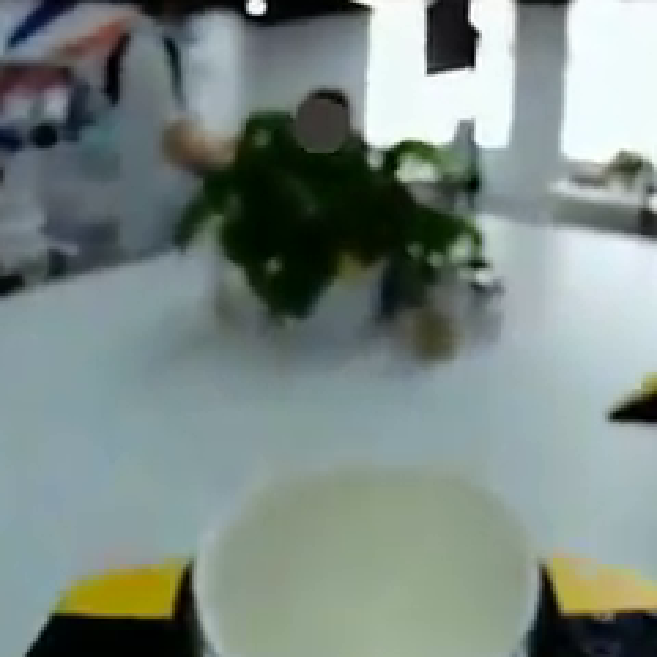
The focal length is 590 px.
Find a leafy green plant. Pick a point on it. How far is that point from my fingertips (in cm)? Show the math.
Where the fingertips would meet: at (335, 542), depth ≈ 12.4 cm
Leafy green plant: at (299, 217), depth ≈ 65.7 cm
Forward = object depth − fingertip depth = 65.7 − 12.4 = 53.3 cm
Right of the fingertips ≈ -5.1 cm
Down from the fingertips ≈ -16.4 cm
Distance = √(forward² + right² + down²) = √(53.3² + (-5.1)² + (-16.4)²) = 56.0 cm
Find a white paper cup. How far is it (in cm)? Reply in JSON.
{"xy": [365, 595], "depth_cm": 9.3}
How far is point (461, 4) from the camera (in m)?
1.869
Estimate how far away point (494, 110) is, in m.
5.211
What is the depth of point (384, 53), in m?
5.601
